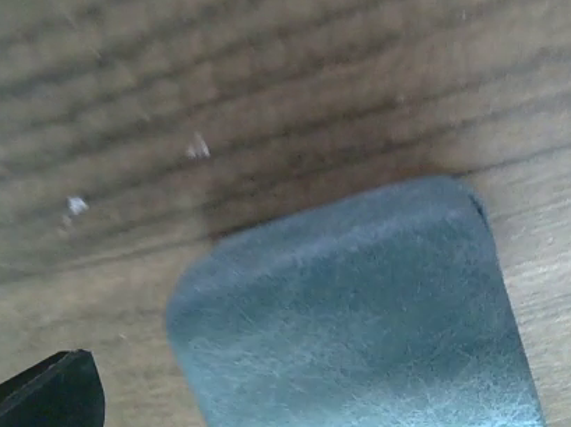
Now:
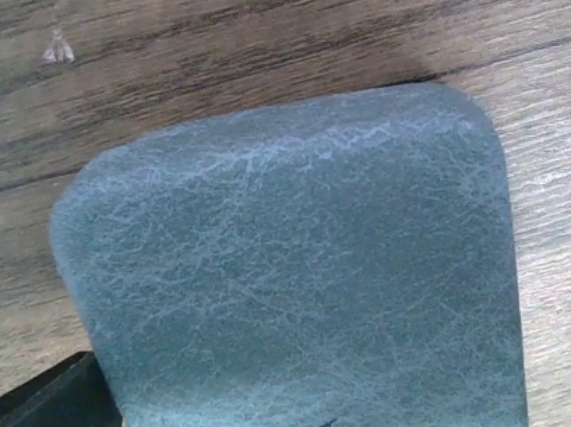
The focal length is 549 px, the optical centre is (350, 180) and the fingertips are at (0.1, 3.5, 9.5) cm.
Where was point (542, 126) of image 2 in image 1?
out of view
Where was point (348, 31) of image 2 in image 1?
[418, 135]
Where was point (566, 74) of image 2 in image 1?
out of view
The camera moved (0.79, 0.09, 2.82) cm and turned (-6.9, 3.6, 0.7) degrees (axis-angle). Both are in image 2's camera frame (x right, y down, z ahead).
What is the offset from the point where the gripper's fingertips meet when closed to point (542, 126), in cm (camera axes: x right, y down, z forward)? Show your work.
In image 1: out of view, so can't triangulate
Depth ≈ 10.9 cm
Right of the camera = (x − centre x) × depth ÷ focal length = (542 − 350) × 10.9 ÷ 549 = 3.8 cm
Down from the camera = (y − centre y) × depth ÷ focal length = (126 − 180) × 10.9 ÷ 549 = -1.1 cm
Offset = (right, down, depth) − fingertips = (3.8, -1.1, 10.9) − (0.1, 3.5, 9.5) = (3.7, -4.6, 1.4) cm
Between the fingers? no
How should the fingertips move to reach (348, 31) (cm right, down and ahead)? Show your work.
In image 1: (418, 135)
Lens distortion: small
Corrected for the turn = (418, 135) rotated by (6.9, -3.6, -0.7) degrees = (383, 67)
Parallax in y = 67 − 31 = 36 px
Pixels from centre = 67 − 180 = -113 px
Depth = (focal length × move down − pixels from centre × move ahead) ÷ parallax = (549 × 0.09 − (-113) × 2.82) ÷ 36 = (49.41 − (-318.66)) ÷ 36 = 368.07 ÷ 36 = 10.2 cm
Right of the camera = (x − centre x) × depth ÷ focal length = (348 − 350) × 10.2 ÷ 549 = 0.0 cm
Down from the camera = (y − centre y) × depth ÷ focal length = (31 − 180) × 10.2 ÷ 549 = -2.8 cm
Offset = (right, down, depth) − fingertips = (0.0, -2.8, 10.2) − (0.1, 3.5, 9.5) = (-0.1, -6.3, 0.7) cm
Between the fingers? no
